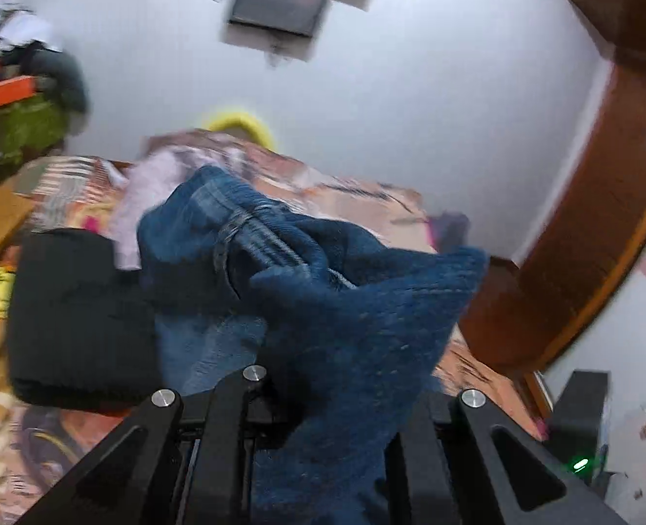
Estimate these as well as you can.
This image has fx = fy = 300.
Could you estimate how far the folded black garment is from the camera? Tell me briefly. Maybe 0.241m.
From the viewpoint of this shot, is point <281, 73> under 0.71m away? no
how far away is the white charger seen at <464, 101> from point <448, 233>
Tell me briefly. I can't find the white charger in this picture.
